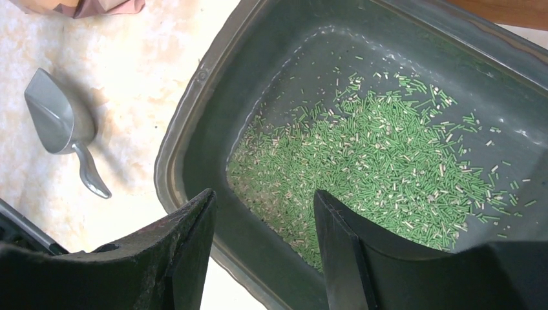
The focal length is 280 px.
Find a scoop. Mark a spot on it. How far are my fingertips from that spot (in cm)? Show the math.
Where the fingertips would meet: at (266, 195), depth ≈ 14.9 cm
Scoop: at (59, 113), depth ≈ 41.9 cm
Ahead = object depth − fingertip depth = 41.9 − 14.9 = 27.0 cm
Right of the fingertips ≈ -32.2 cm
Down from the fingertips ≈ -8.7 cm
Straight-line distance = √(ahead² + right² + down²) = √(27.0² + (-32.2)² + (-8.7)²) = 42.9 cm
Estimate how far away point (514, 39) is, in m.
0.159
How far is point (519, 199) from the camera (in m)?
0.228
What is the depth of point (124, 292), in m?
0.056
